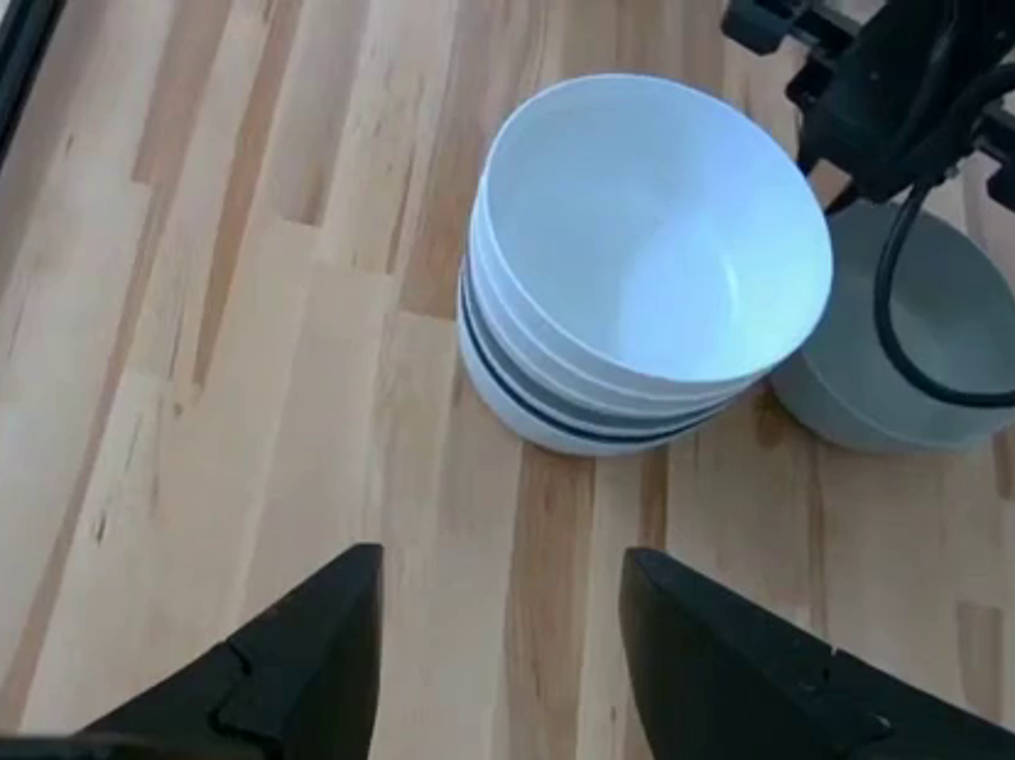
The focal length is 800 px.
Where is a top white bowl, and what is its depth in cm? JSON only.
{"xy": [653, 221], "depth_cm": 38.1}
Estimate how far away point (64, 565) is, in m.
0.393
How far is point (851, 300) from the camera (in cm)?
51.9
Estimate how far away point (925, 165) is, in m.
0.366
